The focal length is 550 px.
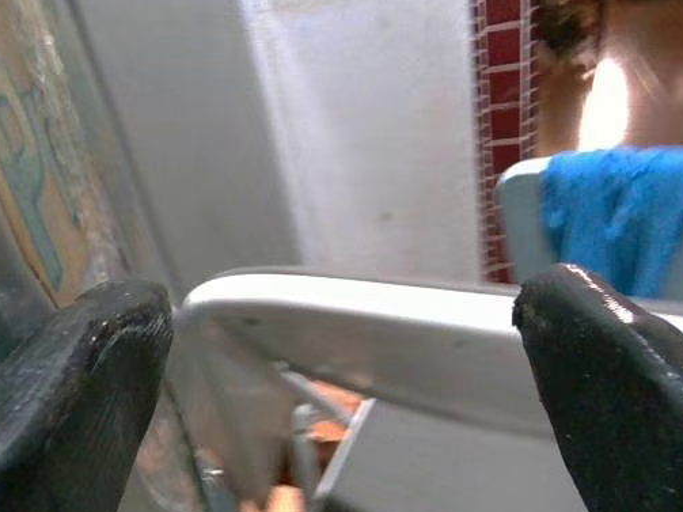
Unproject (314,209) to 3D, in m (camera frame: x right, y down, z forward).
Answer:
(-0.048, -0.078, 0.934)

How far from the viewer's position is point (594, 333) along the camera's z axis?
0.259 ft

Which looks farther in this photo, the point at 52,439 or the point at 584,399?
the point at 584,399

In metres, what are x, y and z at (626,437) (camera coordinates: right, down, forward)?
(0.037, 0.024, 0.072)

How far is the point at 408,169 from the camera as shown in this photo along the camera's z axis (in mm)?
857

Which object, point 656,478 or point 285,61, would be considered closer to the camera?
point 656,478

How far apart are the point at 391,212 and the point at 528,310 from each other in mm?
807

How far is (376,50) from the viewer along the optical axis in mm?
775

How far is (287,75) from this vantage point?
830 millimetres

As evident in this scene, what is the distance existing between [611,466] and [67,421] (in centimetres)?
7.1

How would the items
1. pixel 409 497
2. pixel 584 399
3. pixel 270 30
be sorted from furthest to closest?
pixel 270 30 → pixel 409 497 → pixel 584 399

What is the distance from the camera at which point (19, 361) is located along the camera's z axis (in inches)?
2.57

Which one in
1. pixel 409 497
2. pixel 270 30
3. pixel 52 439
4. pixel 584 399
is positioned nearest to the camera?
pixel 52 439

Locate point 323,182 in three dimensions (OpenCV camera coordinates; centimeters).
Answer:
(-3.1, -12.0, 90.3)

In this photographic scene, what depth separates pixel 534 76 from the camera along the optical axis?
706 mm

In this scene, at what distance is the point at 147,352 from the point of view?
0.09 metres

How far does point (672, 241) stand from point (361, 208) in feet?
1.55

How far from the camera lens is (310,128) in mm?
863

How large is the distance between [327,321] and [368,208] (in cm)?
64.0

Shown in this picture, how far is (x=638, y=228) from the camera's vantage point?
1.779 ft

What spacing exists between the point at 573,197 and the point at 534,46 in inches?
9.36

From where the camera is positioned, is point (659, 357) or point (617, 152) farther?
point (617, 152)
